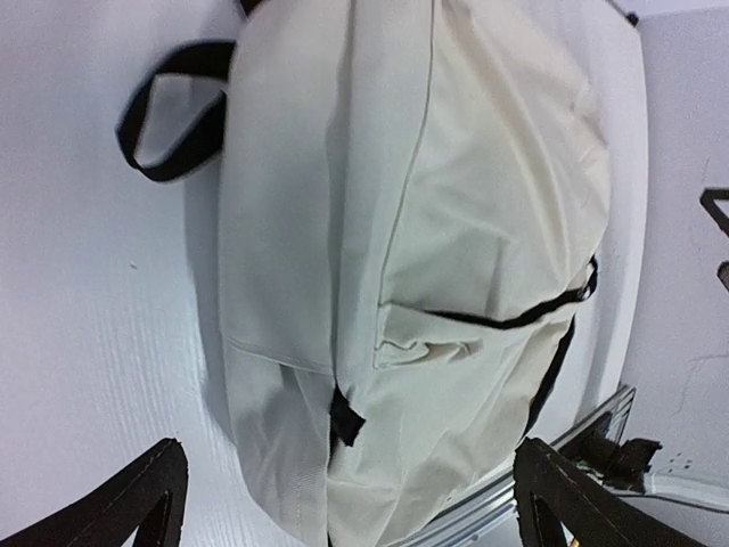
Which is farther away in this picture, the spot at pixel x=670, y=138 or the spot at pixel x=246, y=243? The spot at pixel x=670, y=138.
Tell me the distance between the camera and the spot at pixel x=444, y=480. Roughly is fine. 0.28 m.
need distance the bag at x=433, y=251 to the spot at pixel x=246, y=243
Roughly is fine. 0.09 m.
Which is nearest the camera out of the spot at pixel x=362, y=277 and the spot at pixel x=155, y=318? The spot at pixel x=362, y=277.
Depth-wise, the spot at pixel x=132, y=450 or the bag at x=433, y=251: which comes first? The bag at x=433, y=251.
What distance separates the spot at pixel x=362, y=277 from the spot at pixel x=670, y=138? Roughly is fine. 0.72 m.
